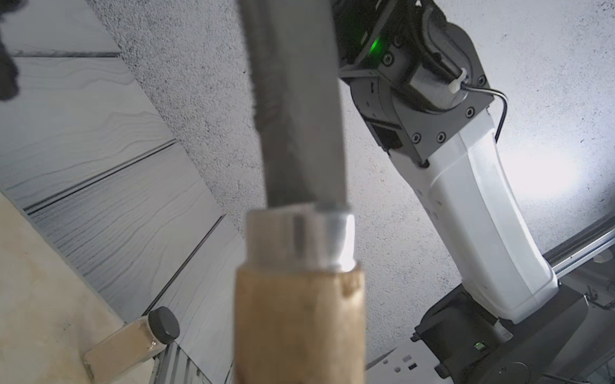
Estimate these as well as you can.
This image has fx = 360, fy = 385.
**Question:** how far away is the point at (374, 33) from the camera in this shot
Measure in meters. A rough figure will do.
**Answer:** 0.23 m.

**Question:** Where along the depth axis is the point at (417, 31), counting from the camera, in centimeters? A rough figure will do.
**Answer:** 23 cm.

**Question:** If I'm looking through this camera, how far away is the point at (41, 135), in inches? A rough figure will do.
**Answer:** 19 in.

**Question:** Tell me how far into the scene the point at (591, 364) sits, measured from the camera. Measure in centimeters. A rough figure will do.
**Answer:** 53 cm.

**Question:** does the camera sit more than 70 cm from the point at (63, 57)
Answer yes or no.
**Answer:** No.

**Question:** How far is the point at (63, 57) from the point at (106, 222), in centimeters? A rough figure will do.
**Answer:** 21 cm.

